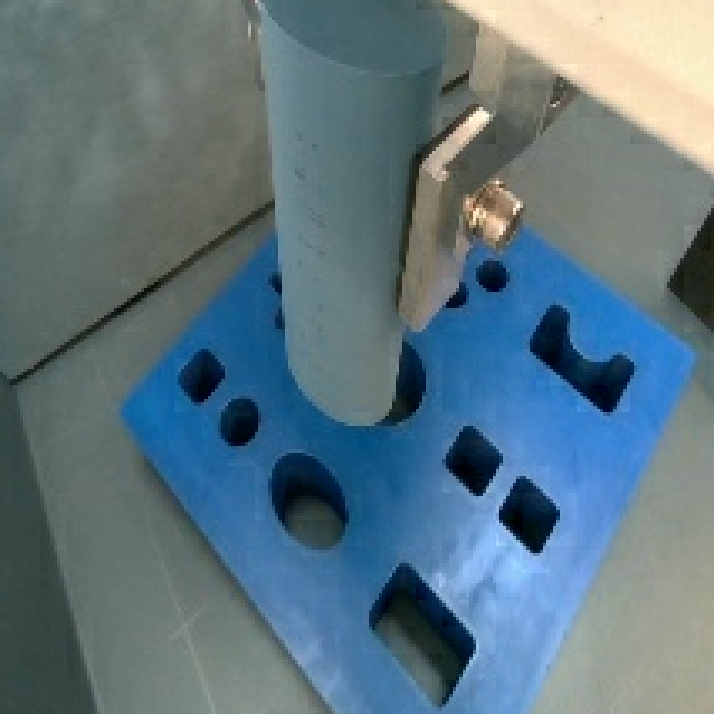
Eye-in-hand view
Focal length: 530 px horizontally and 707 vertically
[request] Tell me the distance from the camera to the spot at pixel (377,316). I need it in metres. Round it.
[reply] 0.14
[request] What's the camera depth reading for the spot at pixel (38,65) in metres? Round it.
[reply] 0.33
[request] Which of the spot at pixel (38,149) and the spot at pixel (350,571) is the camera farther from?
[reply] spot at pixel (38,149)
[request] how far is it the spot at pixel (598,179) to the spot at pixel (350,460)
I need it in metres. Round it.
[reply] 0.28
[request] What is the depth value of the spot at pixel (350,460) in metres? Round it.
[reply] 0.27
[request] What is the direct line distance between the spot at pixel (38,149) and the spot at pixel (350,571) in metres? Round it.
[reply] 0.29
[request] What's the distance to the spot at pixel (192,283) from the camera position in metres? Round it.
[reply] 0.38
